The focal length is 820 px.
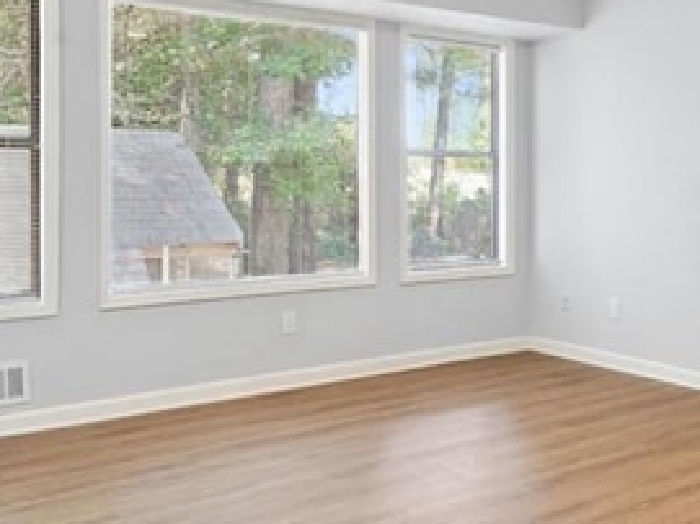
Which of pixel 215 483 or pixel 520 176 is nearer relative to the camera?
pixel 215 483

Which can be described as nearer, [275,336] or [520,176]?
[275,336]

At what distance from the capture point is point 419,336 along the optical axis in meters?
5.45

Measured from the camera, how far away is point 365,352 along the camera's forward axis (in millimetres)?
5235

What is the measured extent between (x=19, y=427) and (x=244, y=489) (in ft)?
4.74

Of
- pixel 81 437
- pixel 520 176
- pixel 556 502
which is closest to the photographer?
pixel 556 502

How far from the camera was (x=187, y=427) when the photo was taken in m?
4.24

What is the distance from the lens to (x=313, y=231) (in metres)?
5.14

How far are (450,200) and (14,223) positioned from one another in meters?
2.78

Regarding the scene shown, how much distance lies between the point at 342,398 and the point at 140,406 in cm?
107

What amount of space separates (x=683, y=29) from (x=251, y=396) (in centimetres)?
333

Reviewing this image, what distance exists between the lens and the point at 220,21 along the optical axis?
4750mm

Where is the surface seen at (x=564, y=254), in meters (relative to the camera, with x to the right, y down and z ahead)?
(1.52, -0.06, 5.65)

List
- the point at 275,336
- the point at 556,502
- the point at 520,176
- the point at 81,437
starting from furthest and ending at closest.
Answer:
the point at 520,176, the point at 275,336, the point at 81,437, the point at 556,502

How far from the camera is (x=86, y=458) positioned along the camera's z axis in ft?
12.5

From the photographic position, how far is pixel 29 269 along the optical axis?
14.0ft

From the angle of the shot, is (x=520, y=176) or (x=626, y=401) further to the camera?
(x=520, y=176)

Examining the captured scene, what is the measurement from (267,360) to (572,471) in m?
2.06

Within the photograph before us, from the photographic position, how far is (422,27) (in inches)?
210

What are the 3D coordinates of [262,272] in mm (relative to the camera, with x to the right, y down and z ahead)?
(-505, 56, 4989)

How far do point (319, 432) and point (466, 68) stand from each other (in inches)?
114

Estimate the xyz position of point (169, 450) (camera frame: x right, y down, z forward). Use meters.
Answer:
(-0.80, 0.85, 3.88)

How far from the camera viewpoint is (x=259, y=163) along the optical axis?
494 centimetres
